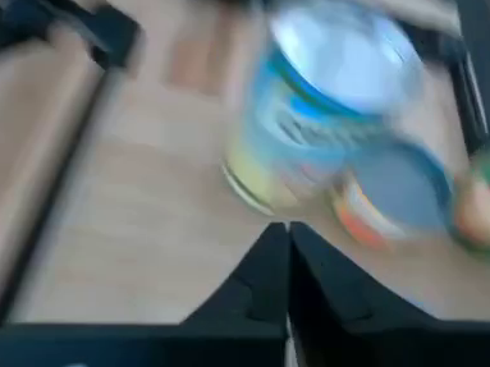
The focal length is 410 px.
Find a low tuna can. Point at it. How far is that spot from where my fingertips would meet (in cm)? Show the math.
Where the fingertips would meet: pixel (282, 243), depth: about 10.9 cm
Low tuna can: pixel (390, 196), depth: about 20.8 cm
Ahead = object depth - fingertip depth = 20.8 - 10.9 = 9.9 cm
Right of the fingertips: about 6.4 cm
Down from the fingertips: about -0.7 cm
Total distance = sqrt(ahead^2 + right^2 + down^2) = sqrt(9.9^2 + 6.4^2 + (-0.7)^2) = 11.8 cm
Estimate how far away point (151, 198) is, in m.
0.21
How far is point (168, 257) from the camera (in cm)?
19.7
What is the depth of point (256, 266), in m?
0.08
